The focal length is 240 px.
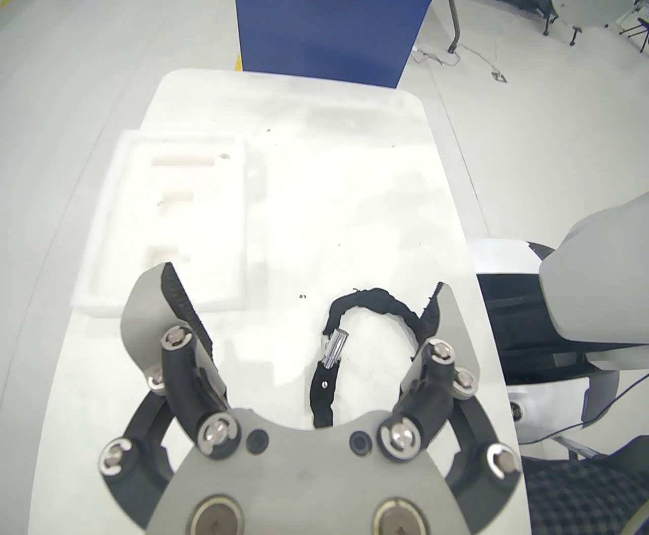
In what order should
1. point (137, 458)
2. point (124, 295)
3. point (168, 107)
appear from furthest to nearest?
point (168, 107) > point (124, 295) > point (137, 458)

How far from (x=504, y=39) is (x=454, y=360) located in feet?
12.171

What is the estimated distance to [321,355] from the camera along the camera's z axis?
31.9 cm

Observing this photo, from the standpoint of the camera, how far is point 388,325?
0.345 metres

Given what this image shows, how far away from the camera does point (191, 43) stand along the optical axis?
5.059ft

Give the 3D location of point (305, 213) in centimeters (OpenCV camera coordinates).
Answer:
(-0.9, -9.8, 40.7)

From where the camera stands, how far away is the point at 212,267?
0.314 metres

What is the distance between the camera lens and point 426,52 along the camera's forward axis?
6.059ft

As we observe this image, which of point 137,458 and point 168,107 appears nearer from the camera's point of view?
point 137,458

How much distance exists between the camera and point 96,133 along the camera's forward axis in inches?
46.28

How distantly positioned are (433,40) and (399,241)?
2.647 m

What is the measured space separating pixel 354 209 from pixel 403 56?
443 millimetres

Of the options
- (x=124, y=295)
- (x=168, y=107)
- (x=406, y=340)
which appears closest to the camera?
(x=124, y=295)

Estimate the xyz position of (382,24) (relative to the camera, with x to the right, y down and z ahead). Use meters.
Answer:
(0.155, -0.536, 0.487)

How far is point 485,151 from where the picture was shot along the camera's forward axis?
4.858 feet

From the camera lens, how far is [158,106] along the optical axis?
0.466 metres

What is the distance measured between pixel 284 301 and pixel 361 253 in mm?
145

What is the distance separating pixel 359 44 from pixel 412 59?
6.003ft

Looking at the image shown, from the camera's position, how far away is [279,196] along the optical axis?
0.414 metres

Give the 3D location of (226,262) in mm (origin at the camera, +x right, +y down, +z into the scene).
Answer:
(-110, -12, 316)

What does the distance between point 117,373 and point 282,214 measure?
310 millimetres

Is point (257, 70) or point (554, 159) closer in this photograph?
point (257, 70)

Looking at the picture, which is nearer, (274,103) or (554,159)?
(274,103)
